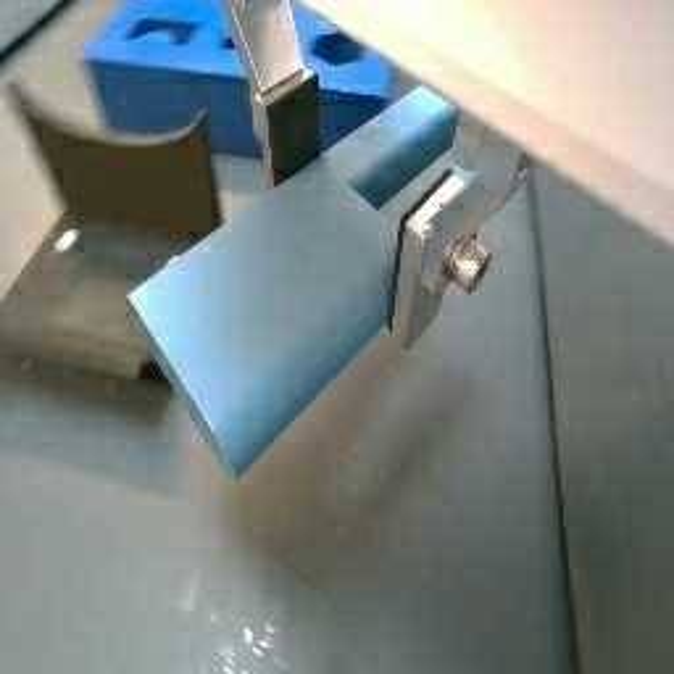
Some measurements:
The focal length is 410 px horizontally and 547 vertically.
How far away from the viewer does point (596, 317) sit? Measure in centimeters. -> ~22.2 centimeters
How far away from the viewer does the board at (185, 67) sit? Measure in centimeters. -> ~29.5 centimeters
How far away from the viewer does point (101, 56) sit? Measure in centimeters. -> ~30.2 centimeters
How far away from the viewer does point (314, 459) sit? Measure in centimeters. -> ~21.1 centimeters
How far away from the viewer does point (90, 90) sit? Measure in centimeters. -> ~37.4 centimeters
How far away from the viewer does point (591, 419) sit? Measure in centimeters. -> ~20.1 centimeters
